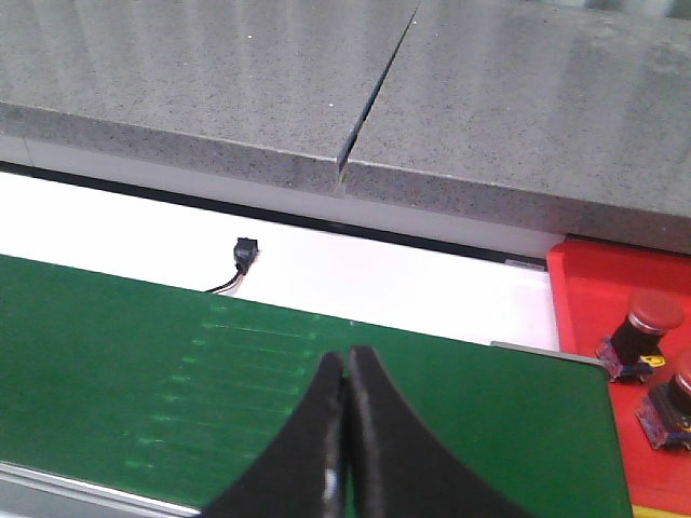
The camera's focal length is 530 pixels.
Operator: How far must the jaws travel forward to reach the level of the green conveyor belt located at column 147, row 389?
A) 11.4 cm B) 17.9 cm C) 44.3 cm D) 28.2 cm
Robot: B) 17.9 cm
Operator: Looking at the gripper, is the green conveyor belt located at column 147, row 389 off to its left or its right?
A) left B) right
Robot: A) left
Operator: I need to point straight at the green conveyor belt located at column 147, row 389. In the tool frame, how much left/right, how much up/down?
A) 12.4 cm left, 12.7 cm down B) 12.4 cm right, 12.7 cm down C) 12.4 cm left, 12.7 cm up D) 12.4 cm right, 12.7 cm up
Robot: A) 12.4 cm left, 12.7 cm down
